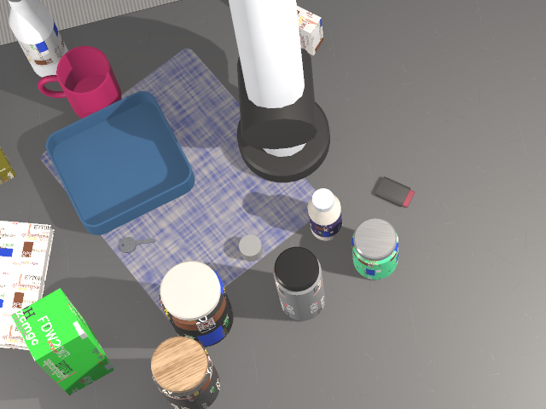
Depth reading at the plug at (395, 192)? (in m) Roughly is fine.
Answer: about 2.0 meters
What's the as-the-crow-flies distance from point (177, 361) to the bottle at (325, 215)? (in m) Roughly is fine.
Answer: about 0.3 meters
Find the distance between point (39, 306) and the plug at (395, 192). (in m) Roughly is fine.
Answer: about 0.5 meters
Which of point (39, 306) or point (457, 14) is the shorter distance from the camera?
Answer: point (39, 306)
Find the distance between the bottle at (325, 215) and the camera. (in m) Roughly is fine.
Answer: about 1.9 meters
How far is the box at (62, 342) from the jar at (374, 249)? (in m) Roughly is fine.
Answer: about 0.4 meters
Depth to the box at (62, 342), please. (in m) Roughly is fine.
Answer: about 1.8 meters
Where along the depth axis is the jar at (374, 249), counting from the camera? (in m) Roughly is fine.
Answer: about 1.9 meters
